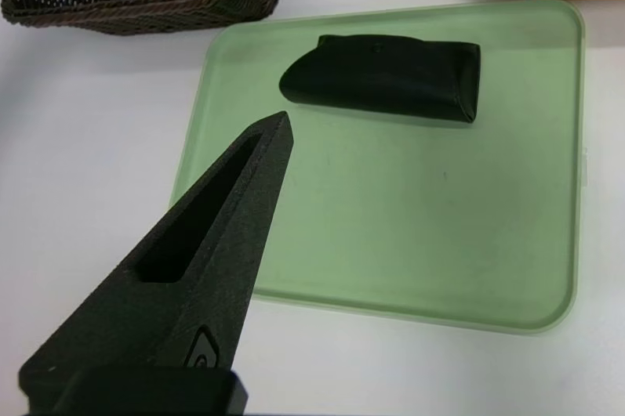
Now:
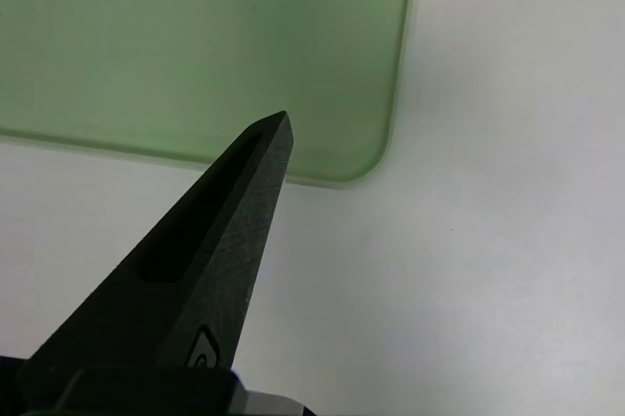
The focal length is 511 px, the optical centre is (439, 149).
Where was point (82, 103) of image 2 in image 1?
[316, 266]
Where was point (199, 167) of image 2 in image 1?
[414, 318]
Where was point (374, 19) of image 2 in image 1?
[548, 174]
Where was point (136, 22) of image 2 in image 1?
[355, 197]
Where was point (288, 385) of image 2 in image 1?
out of view
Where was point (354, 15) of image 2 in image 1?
[529, 172]
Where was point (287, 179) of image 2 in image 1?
[483, 328]
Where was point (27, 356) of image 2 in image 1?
out of view
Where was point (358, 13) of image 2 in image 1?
[533, 170]
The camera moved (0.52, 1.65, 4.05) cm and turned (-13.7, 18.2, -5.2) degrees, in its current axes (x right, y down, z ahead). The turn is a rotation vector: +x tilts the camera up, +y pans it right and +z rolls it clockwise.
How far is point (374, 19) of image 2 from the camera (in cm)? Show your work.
Match in image 1: (548, 174)
Lens distortion: small
Corrected for the turn = (548, 174) rotated by (13.7, -18.2, 5.2) degrees = (387, 53)
Disparity in y = 53 - 19 = 34 px
Pixels from centre = 53 - 149 = -96 px
Depth = (focal length * move down - pixels from centre * move ahead) / disparity = (511 * 1.65 - (-96) * 4.05) / 34 = (843.15 - (-388.8)) / 34 = 1231.95 / 34 = 36.2 cm
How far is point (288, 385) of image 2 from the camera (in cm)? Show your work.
Match in image 1: out of view, so can't triangulate
Depth ≈ 33.6 cm
